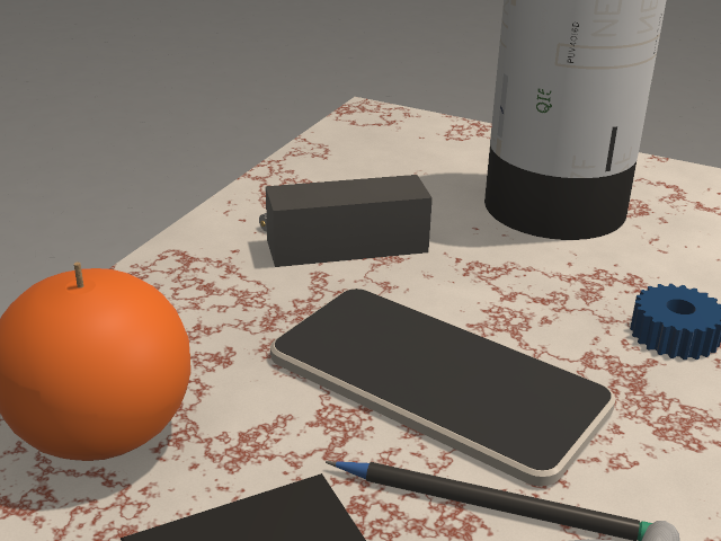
shallower of the surface at (29, 162) and the pen at (497, 499): pen at (497, 499)
the block at (347, 220) distance from viewpoint (cm): 53.0
the surface at (444, 294) camera range (cm): 51.5
estimated depth of the phone at (448, 383) (cm): 43.5
